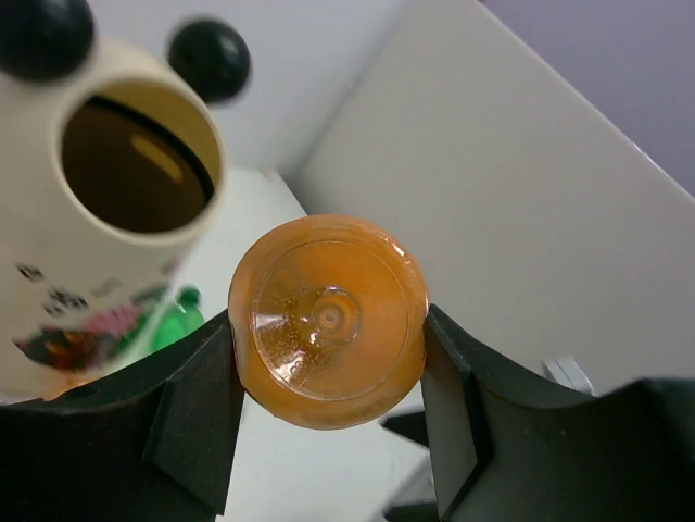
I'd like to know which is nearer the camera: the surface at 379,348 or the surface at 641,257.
the surface at 379,348

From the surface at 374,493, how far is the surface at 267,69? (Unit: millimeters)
roughly 736 mm

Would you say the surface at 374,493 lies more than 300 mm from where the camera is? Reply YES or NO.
YES

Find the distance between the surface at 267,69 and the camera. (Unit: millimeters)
roughly 772 mm

